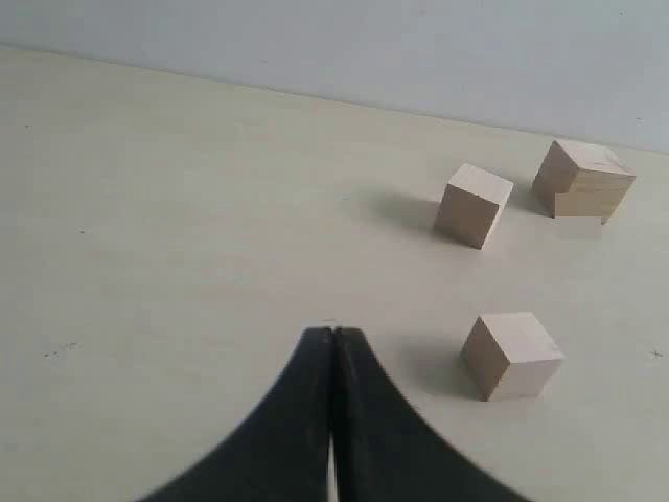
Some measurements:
### If the camera fired its flash, would the smallest cube at (512, 356) catch less of that light than the tan cube at (581, 180)?
no

### If depth keying removed only the more distant of the smallest cube at (512, 356) and the tan cube at (581, 180), would the tan cube at (581, 180) disappear from the picture?
yes

### A graduated filter darkens the photo progressively toward its top edge. Which of the smallest cube at (512, 356) or the tan cube at (581, 180) gets darkened more?
the tan cube

